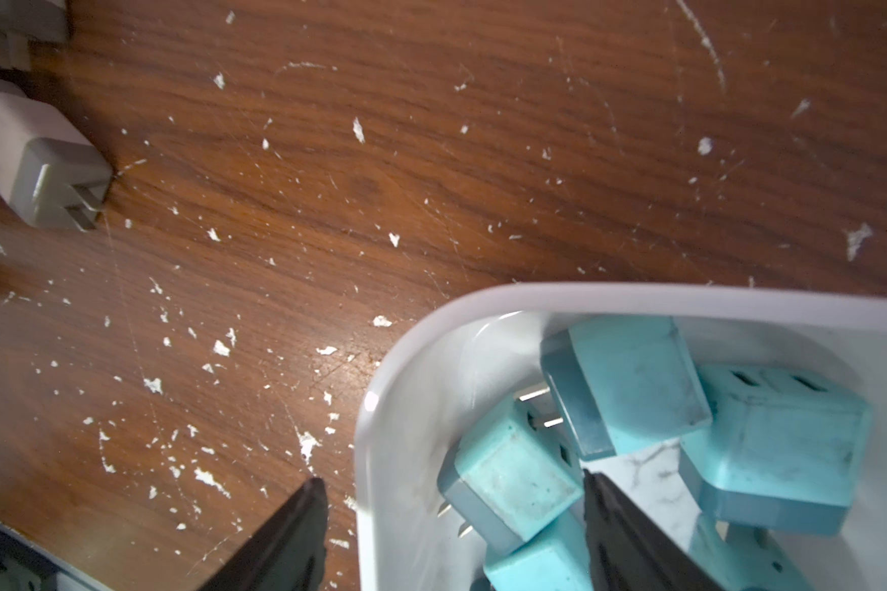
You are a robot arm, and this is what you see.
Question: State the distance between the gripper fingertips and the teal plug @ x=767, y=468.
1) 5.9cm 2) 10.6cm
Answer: 2

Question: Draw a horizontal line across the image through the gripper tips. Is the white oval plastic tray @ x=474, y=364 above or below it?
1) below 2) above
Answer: 2

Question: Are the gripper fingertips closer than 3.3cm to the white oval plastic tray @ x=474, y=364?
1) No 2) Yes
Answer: 1

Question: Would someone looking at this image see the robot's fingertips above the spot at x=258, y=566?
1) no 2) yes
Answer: 2

